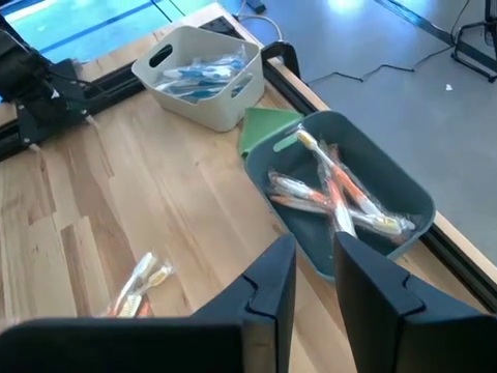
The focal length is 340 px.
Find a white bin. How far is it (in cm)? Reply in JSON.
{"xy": [196, 42], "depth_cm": 60.6}
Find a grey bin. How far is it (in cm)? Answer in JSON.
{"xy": [401, 195], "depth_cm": 37.8}
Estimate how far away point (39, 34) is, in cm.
260.8
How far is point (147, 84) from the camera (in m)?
0.551
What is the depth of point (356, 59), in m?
1.890
